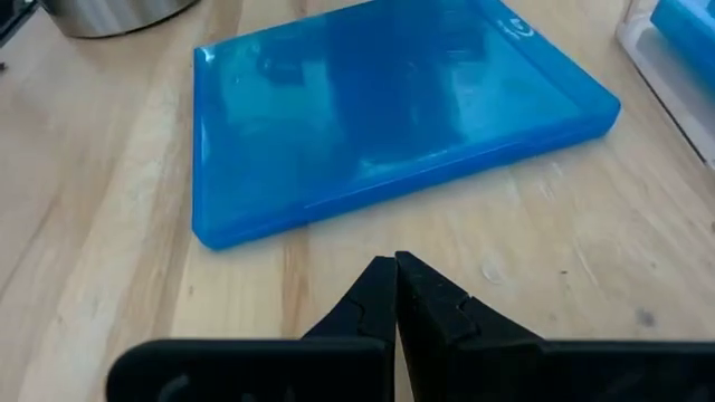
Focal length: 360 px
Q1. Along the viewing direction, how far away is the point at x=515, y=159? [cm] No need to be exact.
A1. Approx. 15cm

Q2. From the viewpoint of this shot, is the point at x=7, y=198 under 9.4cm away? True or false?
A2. False

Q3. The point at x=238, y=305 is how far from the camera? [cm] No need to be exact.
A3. Approx. 13cm

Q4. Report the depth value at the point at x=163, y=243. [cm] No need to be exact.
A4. Approx. 15cm

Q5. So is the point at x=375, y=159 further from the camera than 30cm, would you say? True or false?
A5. False

